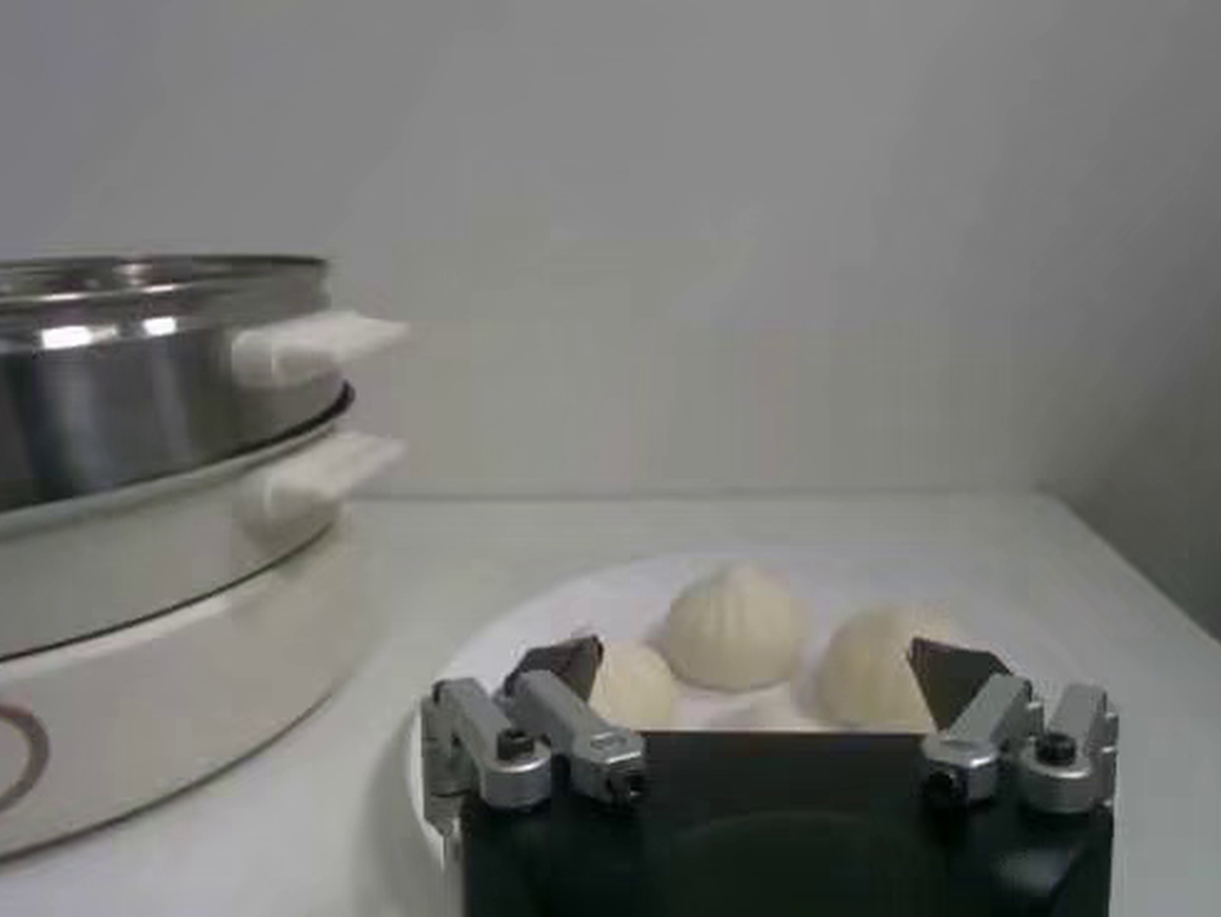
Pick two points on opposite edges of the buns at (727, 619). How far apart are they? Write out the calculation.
Real span ≈ 6.6 cm
Endpoints: (704, 579), (766, 687)
Span in pixels = sqrt((766 - 704)^2 + (687 - 579)^2) = 125 px
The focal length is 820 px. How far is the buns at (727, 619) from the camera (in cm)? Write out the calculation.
Depth = focal length * real span / span in pixels = 820 * 6.6 / 125 = 43.3 cm
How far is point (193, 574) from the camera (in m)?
0.338
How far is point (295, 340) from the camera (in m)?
0.339
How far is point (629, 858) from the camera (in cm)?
12.9
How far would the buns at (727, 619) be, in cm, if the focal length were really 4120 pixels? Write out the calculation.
Depth = focal length * real span / span in pixels = 4120 * 6.6 / 125 = 217.5 cm
